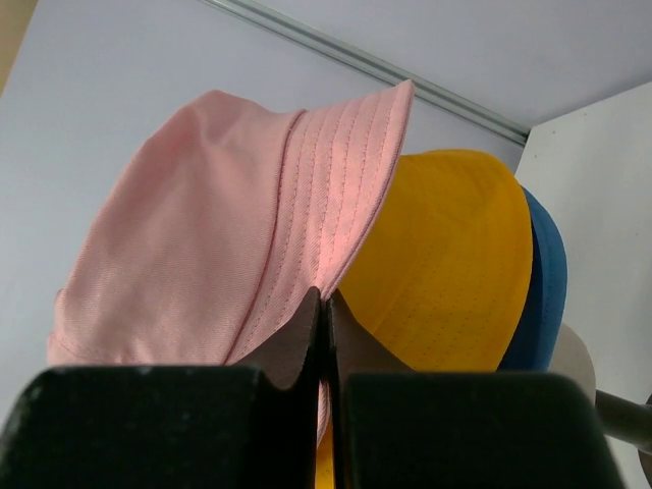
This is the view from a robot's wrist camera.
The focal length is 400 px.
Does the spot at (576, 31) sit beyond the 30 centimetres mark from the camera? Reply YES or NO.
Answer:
YES.
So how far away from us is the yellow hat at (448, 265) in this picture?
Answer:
I'd estimate 17.7 centimetres.
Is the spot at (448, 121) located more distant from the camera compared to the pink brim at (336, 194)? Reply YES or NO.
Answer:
YES.
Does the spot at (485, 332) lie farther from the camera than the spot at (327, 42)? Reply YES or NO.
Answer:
NO.
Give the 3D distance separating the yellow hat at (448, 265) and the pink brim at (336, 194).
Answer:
Approximately 6.2 centimetres.
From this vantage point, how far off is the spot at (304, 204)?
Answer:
The spot at (304, 204) sits about 16.4 centimetres away.
